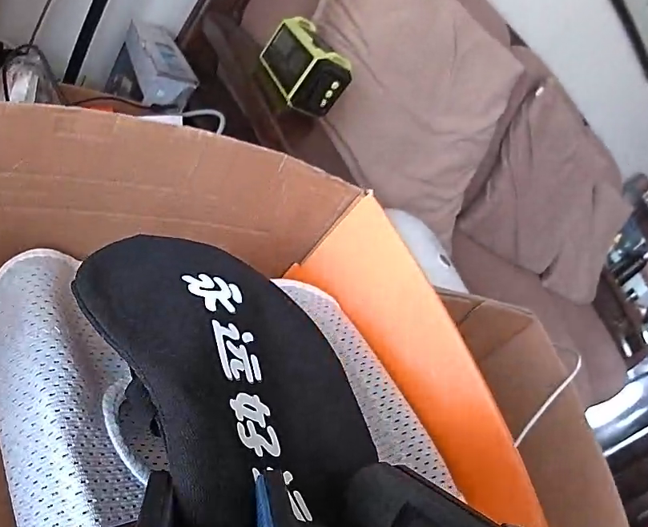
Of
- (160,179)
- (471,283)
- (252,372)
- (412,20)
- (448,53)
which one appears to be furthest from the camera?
(471,283)

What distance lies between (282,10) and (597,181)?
124.1 cm

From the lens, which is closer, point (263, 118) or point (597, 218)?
point (263, 118)

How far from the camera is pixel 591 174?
1.46 m

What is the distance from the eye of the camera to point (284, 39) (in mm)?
626

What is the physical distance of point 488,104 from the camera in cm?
98.4

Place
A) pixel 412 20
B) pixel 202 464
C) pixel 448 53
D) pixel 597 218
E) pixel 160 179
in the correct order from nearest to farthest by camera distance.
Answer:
pixel 202 464 → pixel 160 179 → pixel 412 20 → pixel 448 53 → pixel 597 218

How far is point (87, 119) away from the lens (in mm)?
175

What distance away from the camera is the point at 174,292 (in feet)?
0.50

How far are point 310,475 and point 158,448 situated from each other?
0.06 m

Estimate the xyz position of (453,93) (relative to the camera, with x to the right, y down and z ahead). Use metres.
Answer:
(0.261, -0.334, 0.904)

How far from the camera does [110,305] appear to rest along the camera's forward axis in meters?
0.14

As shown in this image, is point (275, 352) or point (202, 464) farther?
point (275, 352)

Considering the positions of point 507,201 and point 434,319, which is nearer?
point 434,319

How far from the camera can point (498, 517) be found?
19.0cm

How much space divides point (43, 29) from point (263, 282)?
81.6 cm

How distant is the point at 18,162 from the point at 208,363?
116mm

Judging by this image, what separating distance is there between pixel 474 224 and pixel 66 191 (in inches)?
45.20

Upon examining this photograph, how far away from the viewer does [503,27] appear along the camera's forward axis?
1.03m

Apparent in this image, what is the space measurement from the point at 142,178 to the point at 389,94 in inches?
26.39

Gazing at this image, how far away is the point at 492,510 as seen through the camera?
19.3cm

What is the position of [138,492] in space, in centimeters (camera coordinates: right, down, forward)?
(-5.8, 7.4, 13.9)

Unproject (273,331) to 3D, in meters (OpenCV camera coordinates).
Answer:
(-0.017, 0.023, 0.170)
